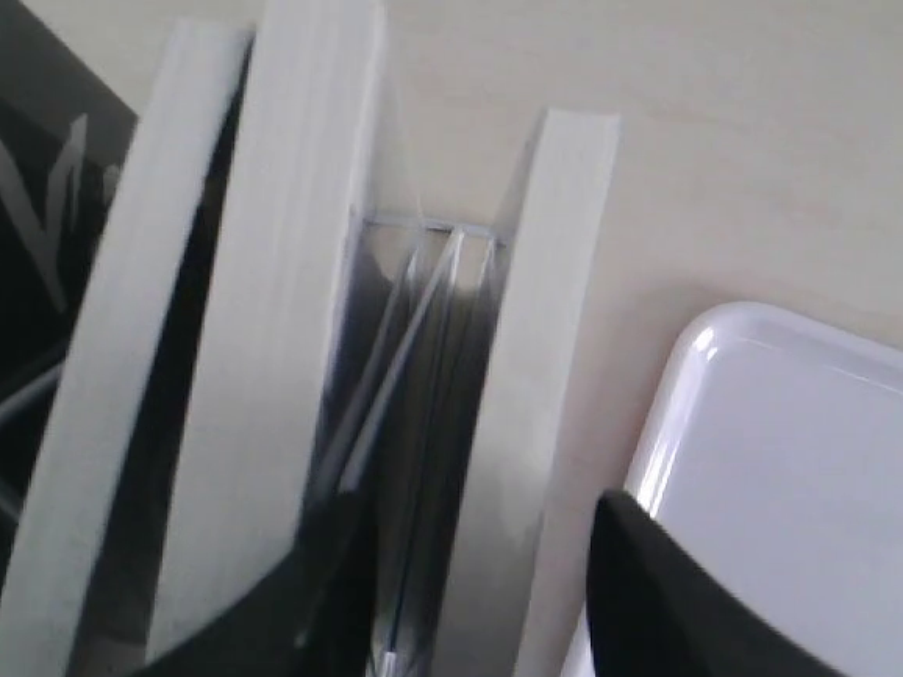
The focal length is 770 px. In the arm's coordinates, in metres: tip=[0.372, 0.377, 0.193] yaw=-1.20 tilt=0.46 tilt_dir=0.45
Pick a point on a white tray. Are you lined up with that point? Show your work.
White tray: at (814, 460)
Where the gripper would land: (487, 547)
Offset right in the image ≈ 0.127 m
Offset up in the image ≈ 0.006 m
Image right, in the arm's axes = (cos(yaw), sin(yaw)) = (cos(-1.20), sin(-1.20)) = (0.362, -0.932)
Image up, in the arm's axes = (-sin(yaw), cos(yaw)) = (0.932, 0.362)
Move = offset right × image right + offset up × image up = 0.127 × (0.362, -0.932) + 0.006 × (0.932, 0.362) = (0.052, -0.116) m
Goal = tip + move = (0.372, 0.377) + (0.052, -0.116) = (0.424, 0.261) m
Distance to move = √(0.052² + (-0.116)²) = 0.127 m
Lined up (within 0.02 m)? 0.127 ≥ 0.02, so no
